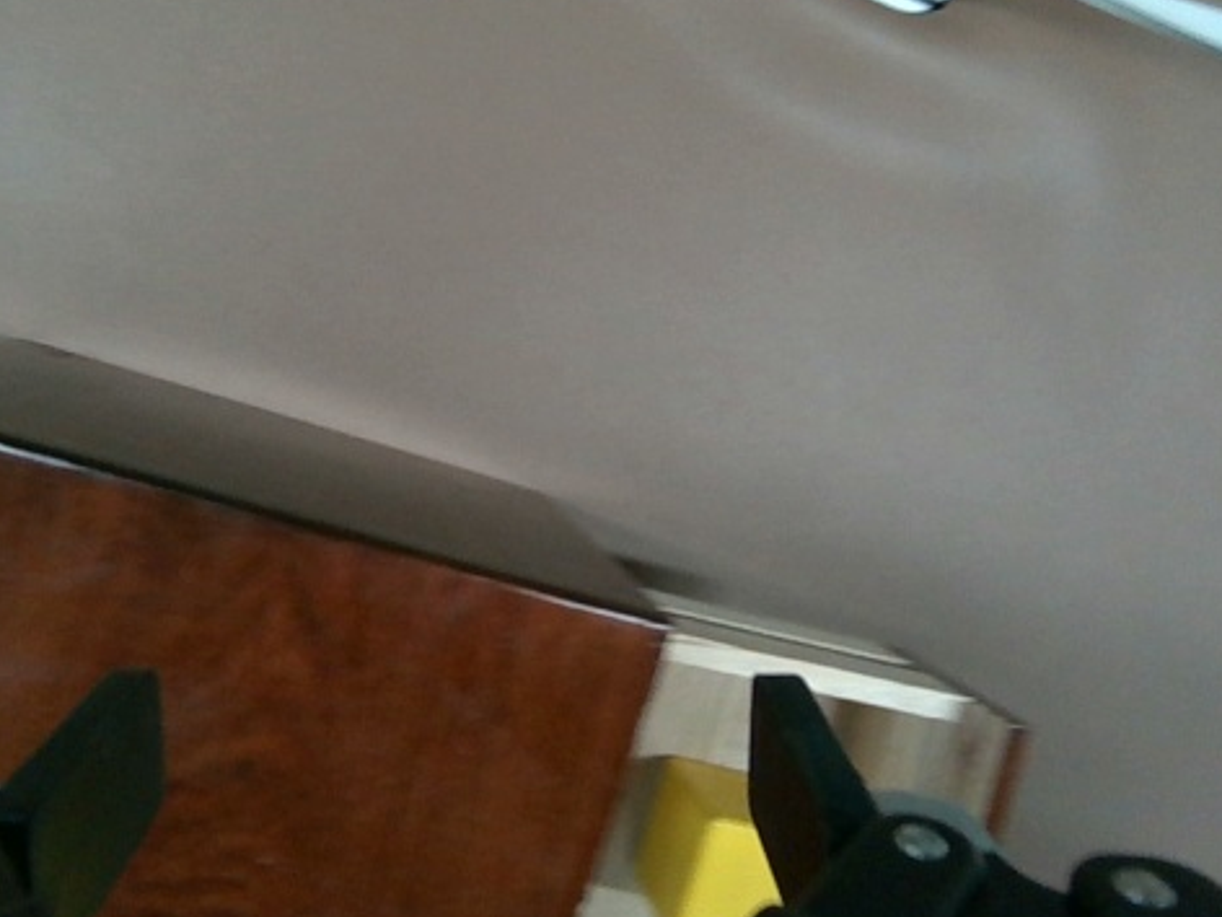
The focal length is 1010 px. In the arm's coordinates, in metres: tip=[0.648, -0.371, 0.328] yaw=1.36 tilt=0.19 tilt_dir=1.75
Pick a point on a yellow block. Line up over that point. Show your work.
Yellow block: at (702, 871)
Going straight down, the gripper lands at: (406, 561)
Error right in the picture ~ 0.102 m
Error up in the picture ~ -0.123 m
Picture right, in the arm's axes = (cos(yaw), sin(yaw)) = (cos(1.36), sin(1.36)) = (0.209, 0.978)
Picture up, in the arm's axes = (-sin(yaw), cos(yaw)) = (-0.978, 0.209)
Move = error right * picture right + error up * picture up = 0.102 * (0.209, 0.978) + (-0.123) * (-0.978, 0.209) = (0.142, 0.074) m
Target = tip + move = (0.648, -0.371) + (0.142, 0.074) = (0.790, -0.297) m
Length of the move = sqrt(0.142**2 + 0.074**2) = 0.160 m
Lined up to begin with (within 0.02 m)? 0.160 >= 0.02, so no
